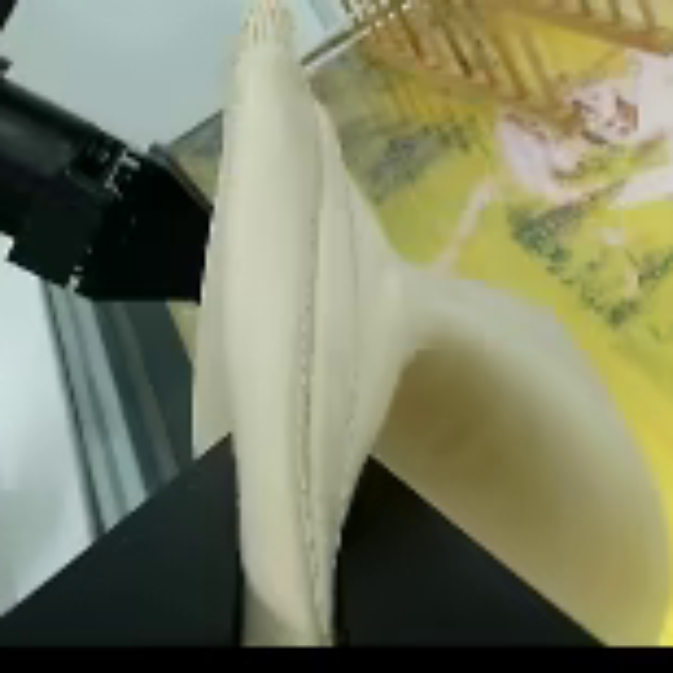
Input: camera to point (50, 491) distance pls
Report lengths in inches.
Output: roughly 29.7 inches
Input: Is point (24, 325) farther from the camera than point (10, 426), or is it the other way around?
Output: point (24, 325)
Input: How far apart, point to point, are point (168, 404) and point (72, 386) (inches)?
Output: roughly 5.1 inches
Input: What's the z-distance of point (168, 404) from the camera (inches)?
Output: roughly 30.4 inches
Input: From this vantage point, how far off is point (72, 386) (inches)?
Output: roughly 33.7 inches
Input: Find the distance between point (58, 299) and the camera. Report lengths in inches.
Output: roughly 38.9 inches
